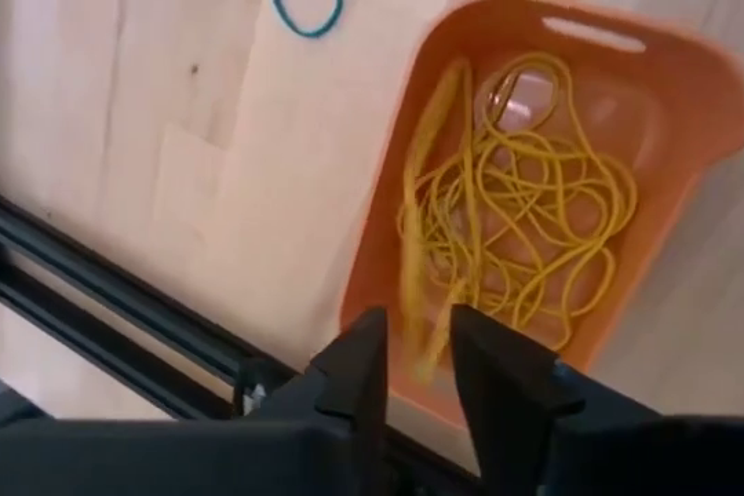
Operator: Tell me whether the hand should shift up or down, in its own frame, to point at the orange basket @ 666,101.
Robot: up
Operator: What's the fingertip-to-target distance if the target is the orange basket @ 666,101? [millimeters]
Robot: 140 millimeters
